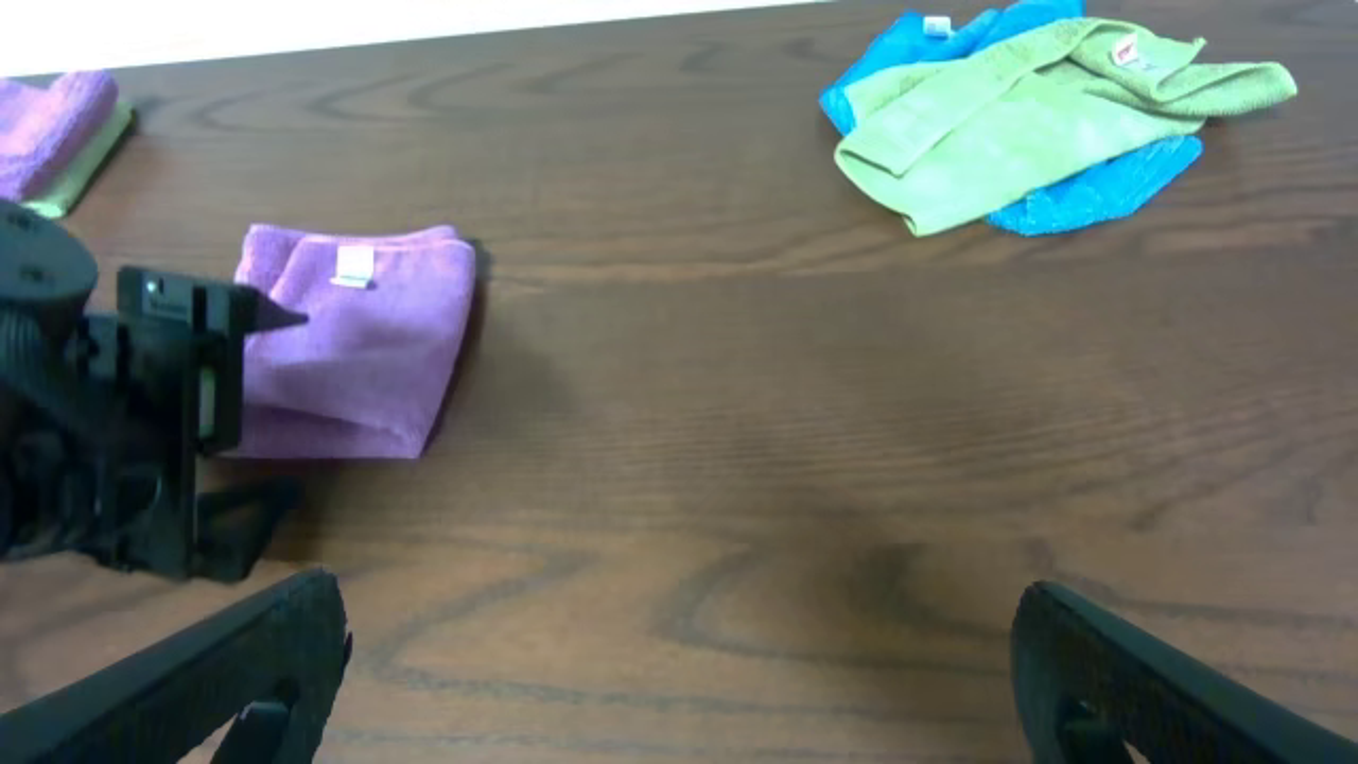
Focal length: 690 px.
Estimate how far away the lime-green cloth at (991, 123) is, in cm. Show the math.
Physical span ≈ 25.9 cm
Endpoints: (845, 173), (1195, 56)
Span in the image = √((1195 − 845)² + (173 − 56)²) = 369 px
Distance = focal length × physical span / span in the image = 690 × 25.9 / 369 = 48.4 cm
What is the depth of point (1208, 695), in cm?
6.4
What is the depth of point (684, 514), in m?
0.343
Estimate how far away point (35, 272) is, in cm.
18.8
